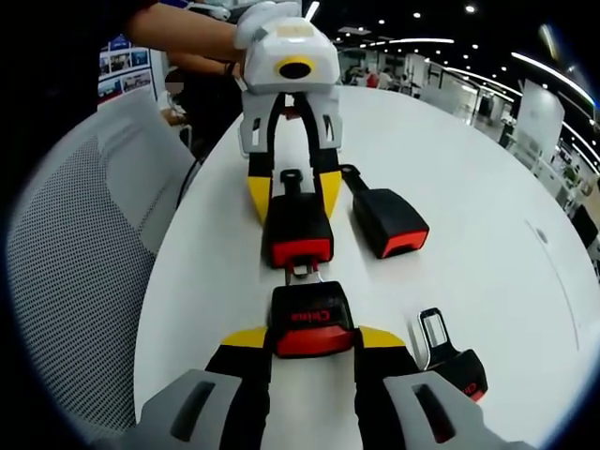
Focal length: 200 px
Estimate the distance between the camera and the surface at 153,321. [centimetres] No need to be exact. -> Approximately 12 cm.
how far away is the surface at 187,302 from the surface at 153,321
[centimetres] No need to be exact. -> Approximately 4 cm.
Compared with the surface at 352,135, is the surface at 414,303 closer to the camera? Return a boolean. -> True
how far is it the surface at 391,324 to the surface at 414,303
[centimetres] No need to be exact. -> Approximately 3 cm.
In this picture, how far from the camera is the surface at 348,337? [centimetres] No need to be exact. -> Approximately 10 cm.
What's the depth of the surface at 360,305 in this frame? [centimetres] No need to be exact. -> Approximately 14 cm.
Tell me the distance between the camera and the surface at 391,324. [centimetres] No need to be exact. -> Approximately 13 cm.
